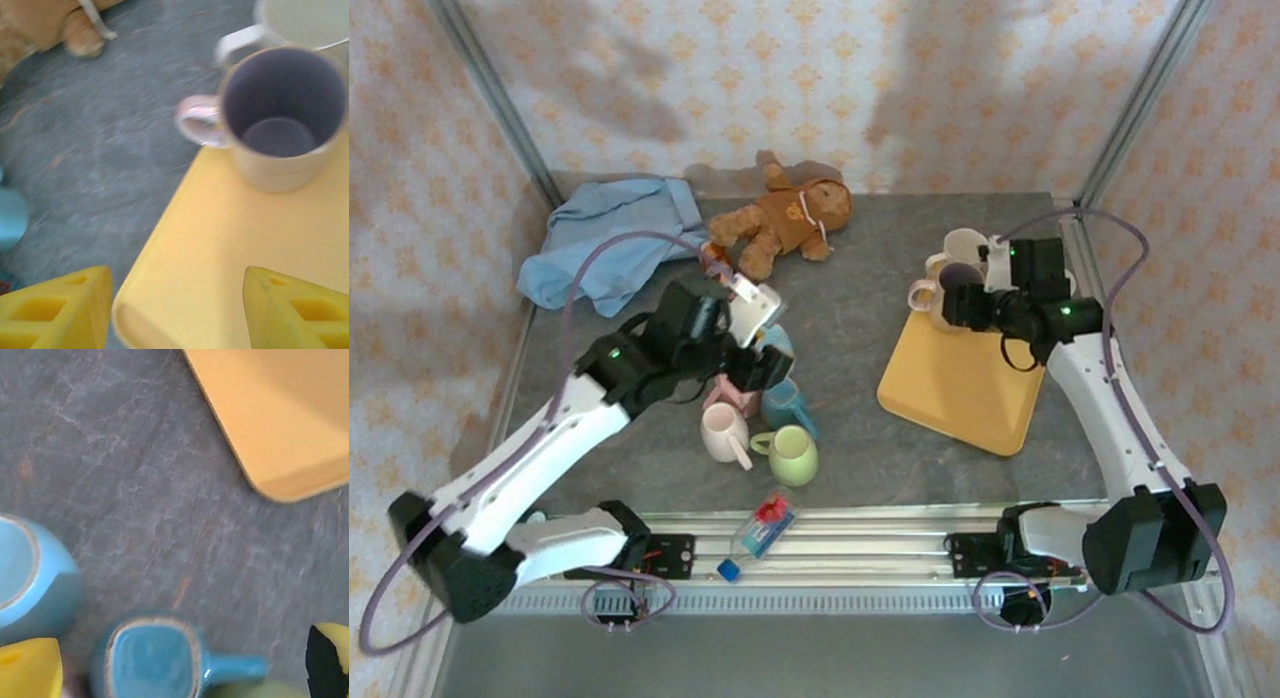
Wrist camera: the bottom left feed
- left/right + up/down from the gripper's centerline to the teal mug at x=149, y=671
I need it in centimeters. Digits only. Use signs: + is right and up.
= [-2, -11]
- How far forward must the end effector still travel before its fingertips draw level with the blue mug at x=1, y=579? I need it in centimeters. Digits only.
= 12
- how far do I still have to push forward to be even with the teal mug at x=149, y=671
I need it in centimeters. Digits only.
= 9
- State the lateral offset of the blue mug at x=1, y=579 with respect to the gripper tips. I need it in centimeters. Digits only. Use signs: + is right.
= -10
